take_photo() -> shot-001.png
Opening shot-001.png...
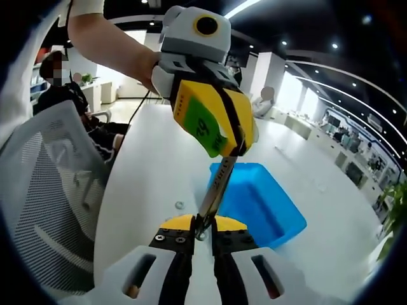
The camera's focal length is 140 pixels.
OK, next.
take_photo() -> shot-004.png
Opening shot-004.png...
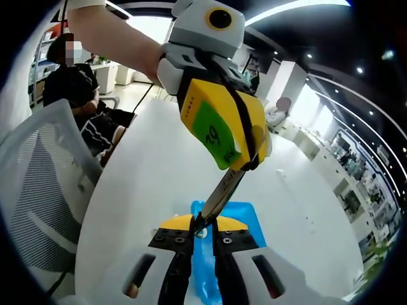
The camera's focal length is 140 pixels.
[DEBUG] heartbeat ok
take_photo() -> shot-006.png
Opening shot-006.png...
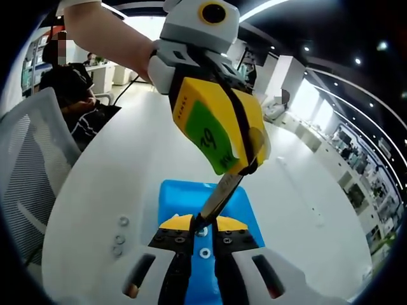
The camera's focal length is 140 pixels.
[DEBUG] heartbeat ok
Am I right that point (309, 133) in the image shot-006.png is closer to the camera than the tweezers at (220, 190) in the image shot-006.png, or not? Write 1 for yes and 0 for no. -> 0
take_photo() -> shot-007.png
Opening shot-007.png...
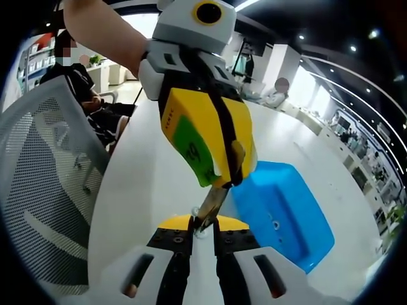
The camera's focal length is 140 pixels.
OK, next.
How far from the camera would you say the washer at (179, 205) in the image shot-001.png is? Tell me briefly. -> Around 204 mm.
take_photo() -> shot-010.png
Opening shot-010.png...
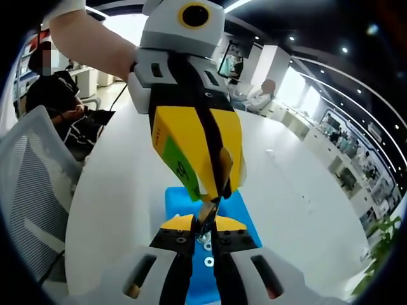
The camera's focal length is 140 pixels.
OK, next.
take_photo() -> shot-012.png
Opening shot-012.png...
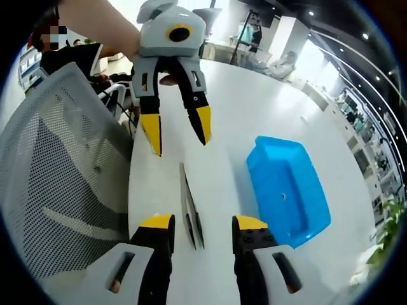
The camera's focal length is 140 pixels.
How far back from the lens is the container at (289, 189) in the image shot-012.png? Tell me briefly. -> Roughly 203 mm.
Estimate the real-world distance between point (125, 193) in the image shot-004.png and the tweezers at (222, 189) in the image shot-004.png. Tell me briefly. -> 219 mm
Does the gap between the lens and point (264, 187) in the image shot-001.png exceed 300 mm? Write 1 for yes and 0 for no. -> 0
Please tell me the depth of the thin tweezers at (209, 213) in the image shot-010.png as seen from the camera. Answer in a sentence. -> The depth is 77 mm.
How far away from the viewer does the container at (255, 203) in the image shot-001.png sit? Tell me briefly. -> About 232 mm from the camera.
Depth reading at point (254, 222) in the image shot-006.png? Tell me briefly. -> Close to 147 mm.
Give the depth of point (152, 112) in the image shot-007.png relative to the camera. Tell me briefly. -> Around 341 mm.
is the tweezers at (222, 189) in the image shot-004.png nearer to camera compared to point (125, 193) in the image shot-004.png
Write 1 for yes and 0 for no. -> 1
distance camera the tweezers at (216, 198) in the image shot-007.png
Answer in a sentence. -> Its depth is about 75 mm.
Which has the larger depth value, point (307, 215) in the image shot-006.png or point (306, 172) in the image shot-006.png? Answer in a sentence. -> I'd go with point (306, 172) in the image shot-006.png.
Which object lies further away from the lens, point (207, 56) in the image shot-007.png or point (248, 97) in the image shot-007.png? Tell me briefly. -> point (248, 97) in the image shot-007.png
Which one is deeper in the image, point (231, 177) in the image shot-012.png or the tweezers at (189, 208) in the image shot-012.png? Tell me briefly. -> Farther: point (231, 177) in the image shot-012.png
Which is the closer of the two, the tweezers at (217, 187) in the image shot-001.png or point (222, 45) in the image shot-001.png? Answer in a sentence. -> The tweezers at (217, 187) in the image shot-001.png is closer to the camera.
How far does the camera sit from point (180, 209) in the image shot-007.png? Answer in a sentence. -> I'd say 154 mm.
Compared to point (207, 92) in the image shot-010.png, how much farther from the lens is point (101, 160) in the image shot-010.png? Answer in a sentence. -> It's 153 mm deeper.
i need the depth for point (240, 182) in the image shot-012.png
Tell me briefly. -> Somewhere near 198 mm.
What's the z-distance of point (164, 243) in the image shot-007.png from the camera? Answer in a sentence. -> Point (164, 243) in the image shot-007.png sits about 66 mm away.
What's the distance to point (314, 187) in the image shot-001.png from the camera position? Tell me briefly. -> 321 mm or so.
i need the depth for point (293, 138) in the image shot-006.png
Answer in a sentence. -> The camera is 809 mm from point (293, 138) in the image shot-006.png.
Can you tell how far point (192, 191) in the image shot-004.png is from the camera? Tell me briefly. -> Looks like 282 mm.
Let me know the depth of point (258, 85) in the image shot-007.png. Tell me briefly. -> 2853 mm.
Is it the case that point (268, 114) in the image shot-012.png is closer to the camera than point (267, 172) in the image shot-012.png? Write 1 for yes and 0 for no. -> 0
